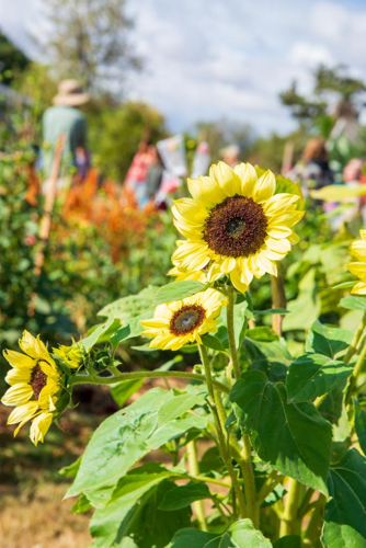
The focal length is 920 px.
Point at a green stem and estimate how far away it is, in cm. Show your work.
Position in the image: (247, 441)
Edge pixels: (229, 289), (255, 526)
Apparent size = sqrt((255 - 229)**2 + (526 - 289)**2) = 238 px
True size ~ 28.5 cm
Distance = focal length * true size / apparent size = 920 * 28.5 / 238 = 110.2 cm
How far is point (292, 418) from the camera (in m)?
1.00
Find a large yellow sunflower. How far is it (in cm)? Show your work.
Position in the image: (235, 225)
Edge pixels: (173, 253), (298, 198)
Apparent size = sqrt((298 - 173)**2 + (253 - 198)**2) = 137 px
True size ~ 14.7 cm
Distance = focal length * true size / apparent size = 920 * 14.7 / 137 = 98.7 cm
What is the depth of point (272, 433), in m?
0.99
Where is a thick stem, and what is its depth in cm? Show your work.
Position in the image: (220, 432)
Edge pixels: (198, 346), (242, 515)
Apparent size = sqrt((242 - 198)**2 + (515 - 346)**2) = 175 px
True size ~ 20.4 cm
Distance = focal length * true size / apparent size = 920 * 20.4 / 175 = 107.2 cm
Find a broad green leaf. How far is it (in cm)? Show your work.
Position in the image: (284, 430)
Edge pixels: (241, 378), (327, 492)
Apparent size = sqrt((327 - 241)**2 + (492 - 378)**2) = 143 px
True size ~ 15.4 cm
Distance = focal length * true size / apparent size = 920 * 15.4 / 143 = 99.1 cm
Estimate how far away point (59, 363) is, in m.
0.98
